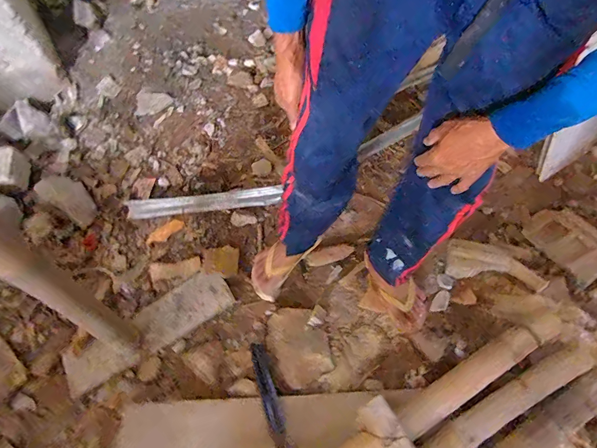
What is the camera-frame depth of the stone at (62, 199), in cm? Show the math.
Edges: (39, 180), (95, 216)
Physical size across the view ≈ 23.6 cm
Apparent size = √((95 - 39)² + (216 - 180)²) = 67 px
Focal length ≈ 360 px
Depth = focal length · physical size / apparent size = 360 · 23.6 / 67 = 126.8 cm
